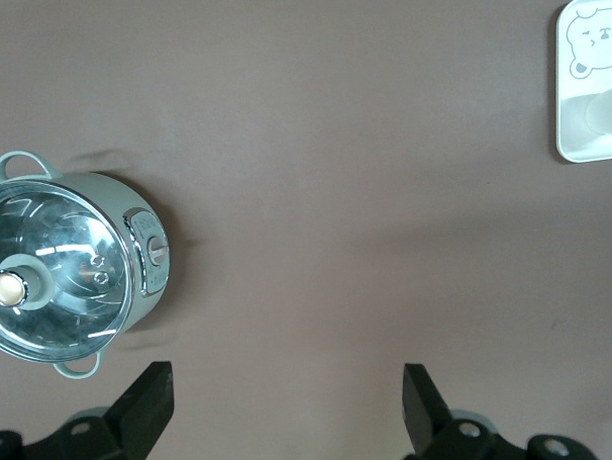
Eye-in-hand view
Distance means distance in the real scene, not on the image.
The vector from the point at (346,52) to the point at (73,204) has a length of 0.433 m.
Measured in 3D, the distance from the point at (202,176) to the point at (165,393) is 0.491 m.
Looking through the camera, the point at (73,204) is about 0.529 m away.
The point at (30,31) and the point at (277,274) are 0.507 m apart.
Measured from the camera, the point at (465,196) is 0.589 m away.
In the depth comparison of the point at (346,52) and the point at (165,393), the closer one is the point at (165,393).
